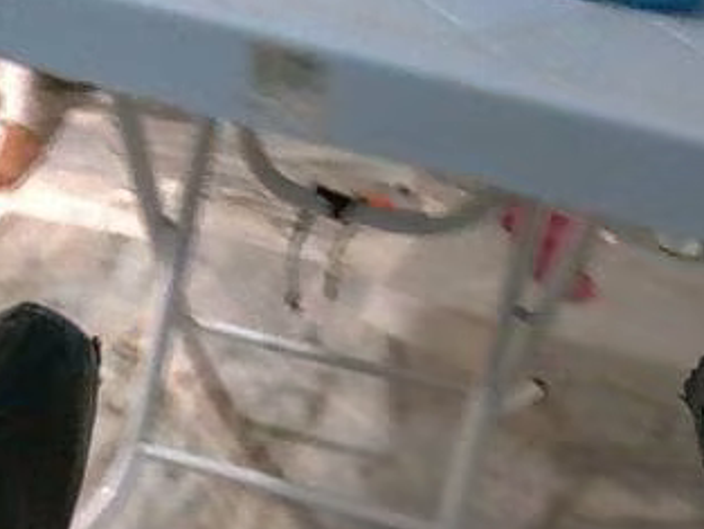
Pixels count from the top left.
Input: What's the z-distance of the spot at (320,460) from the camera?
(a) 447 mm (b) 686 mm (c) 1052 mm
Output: (c)
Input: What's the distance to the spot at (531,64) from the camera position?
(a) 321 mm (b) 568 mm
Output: (a)
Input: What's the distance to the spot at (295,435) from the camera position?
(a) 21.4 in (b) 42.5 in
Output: (b)
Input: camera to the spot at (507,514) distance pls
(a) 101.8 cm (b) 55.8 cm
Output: (a)
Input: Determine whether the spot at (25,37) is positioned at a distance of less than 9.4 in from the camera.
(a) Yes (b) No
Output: (b)
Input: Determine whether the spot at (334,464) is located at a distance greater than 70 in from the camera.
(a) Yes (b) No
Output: (b)
